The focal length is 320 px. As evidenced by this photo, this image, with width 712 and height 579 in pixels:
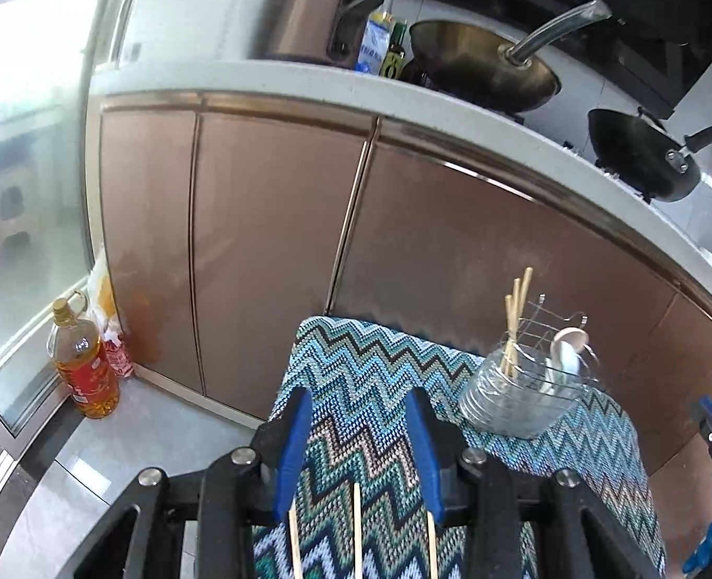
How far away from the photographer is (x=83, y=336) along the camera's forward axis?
0.531 m

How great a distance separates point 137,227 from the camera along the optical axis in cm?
49.5

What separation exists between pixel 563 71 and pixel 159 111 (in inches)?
39.97

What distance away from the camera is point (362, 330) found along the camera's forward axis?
1.522ft

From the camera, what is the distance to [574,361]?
0.283m

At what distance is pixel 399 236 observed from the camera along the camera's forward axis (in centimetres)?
41.8

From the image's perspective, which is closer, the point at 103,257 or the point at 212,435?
the point at 103,257

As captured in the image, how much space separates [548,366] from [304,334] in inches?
12.13

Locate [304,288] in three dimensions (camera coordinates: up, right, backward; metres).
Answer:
(0.002, -0.079, -0.489)

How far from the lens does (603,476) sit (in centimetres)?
29.8

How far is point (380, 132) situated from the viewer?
13.99 inches

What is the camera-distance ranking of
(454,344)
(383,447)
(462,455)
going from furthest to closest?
(454,344) > (383,447) > (462,455)

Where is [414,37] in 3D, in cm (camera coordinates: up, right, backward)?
(48.1, 10.8, -46.4)

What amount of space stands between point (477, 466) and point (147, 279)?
2.194 feet

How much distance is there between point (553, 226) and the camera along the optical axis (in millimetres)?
361

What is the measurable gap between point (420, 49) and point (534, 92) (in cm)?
22.7

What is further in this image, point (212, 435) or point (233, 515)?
point (212, 435)

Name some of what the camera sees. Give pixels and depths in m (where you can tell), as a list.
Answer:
- zigzag-patterned cloth (364, 372): 0.394 m
- oil bottle (84, 362)
